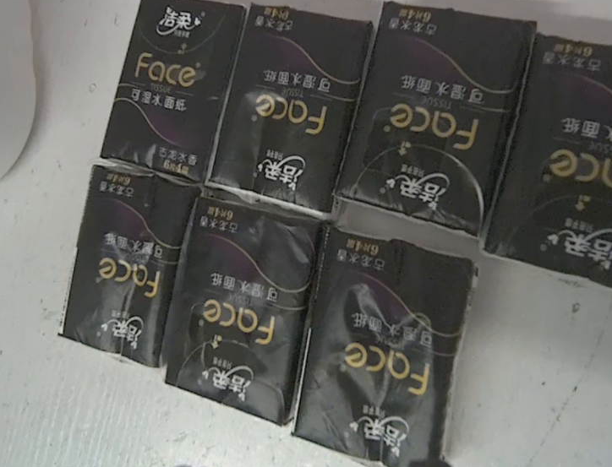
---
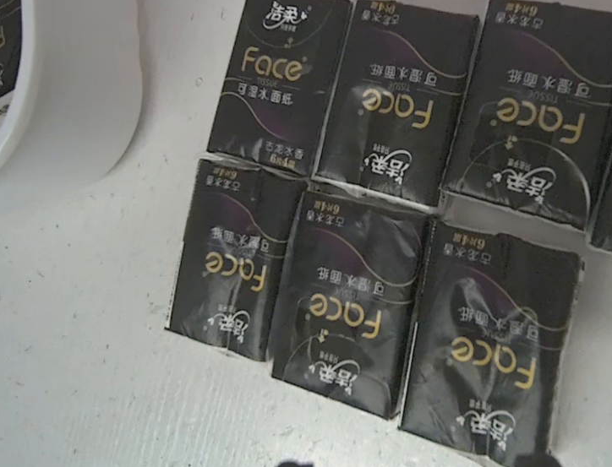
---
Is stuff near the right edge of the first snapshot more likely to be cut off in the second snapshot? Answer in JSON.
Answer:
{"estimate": "yes"}
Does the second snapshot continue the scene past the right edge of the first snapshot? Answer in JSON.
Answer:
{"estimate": "no"}
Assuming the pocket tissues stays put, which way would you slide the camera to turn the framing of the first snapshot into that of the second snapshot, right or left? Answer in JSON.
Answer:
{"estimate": "left"}
